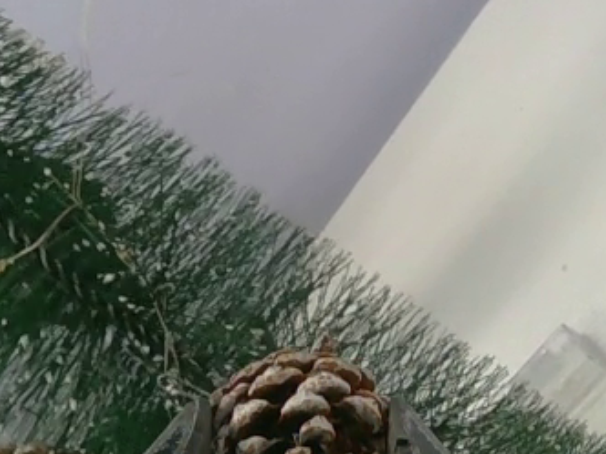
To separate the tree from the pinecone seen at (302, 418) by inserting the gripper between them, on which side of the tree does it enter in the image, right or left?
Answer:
right
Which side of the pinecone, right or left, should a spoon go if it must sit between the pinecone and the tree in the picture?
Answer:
left
